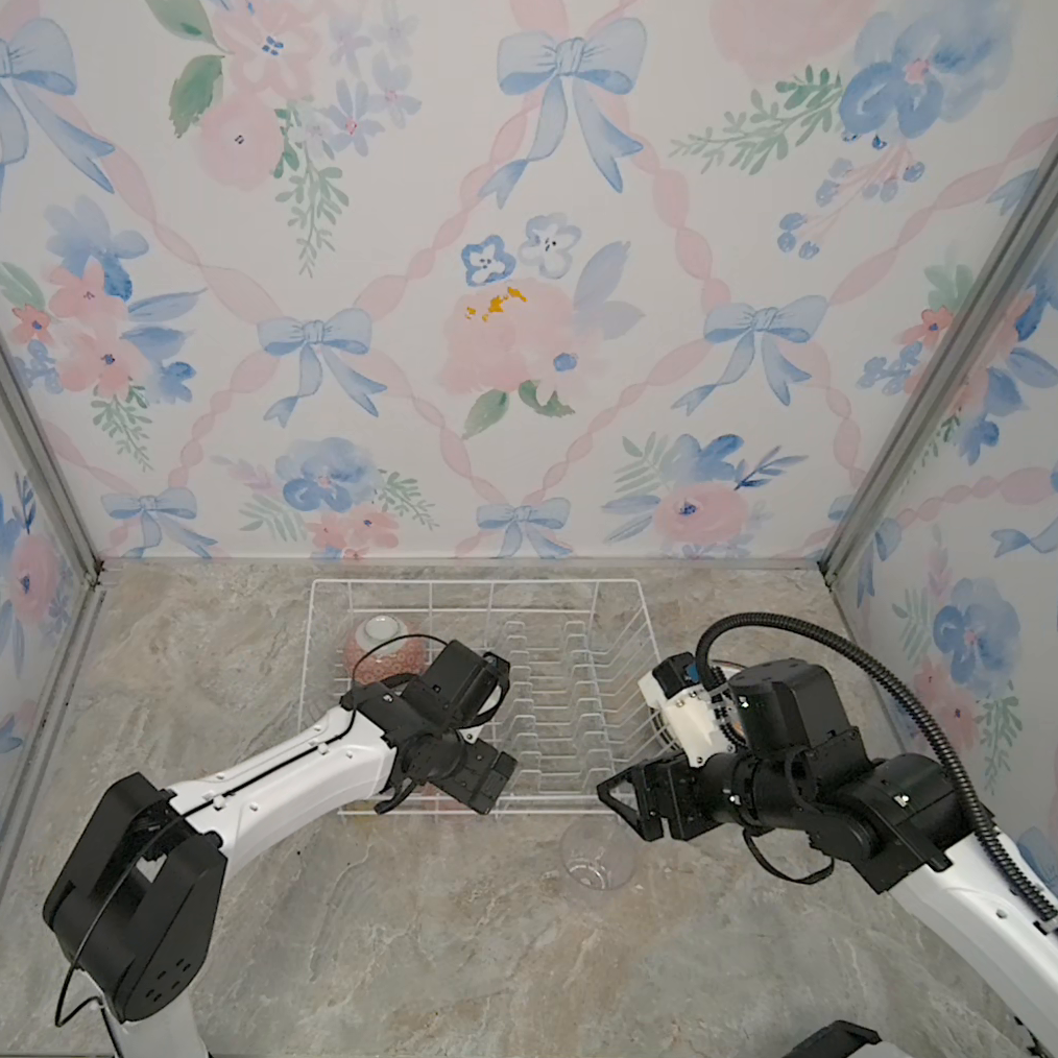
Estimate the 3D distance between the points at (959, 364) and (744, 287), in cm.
29.1
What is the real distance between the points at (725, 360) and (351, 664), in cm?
62.8
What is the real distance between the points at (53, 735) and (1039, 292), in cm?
130.3
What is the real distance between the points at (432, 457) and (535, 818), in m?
0.52
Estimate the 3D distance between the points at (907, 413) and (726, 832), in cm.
61.3
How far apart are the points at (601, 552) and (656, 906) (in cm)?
57.7
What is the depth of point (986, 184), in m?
0.84
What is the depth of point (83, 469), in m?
1.13
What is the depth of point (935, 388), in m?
0.99
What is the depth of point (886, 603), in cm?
113.8
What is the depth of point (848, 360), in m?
1.00
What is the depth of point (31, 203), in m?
0.85
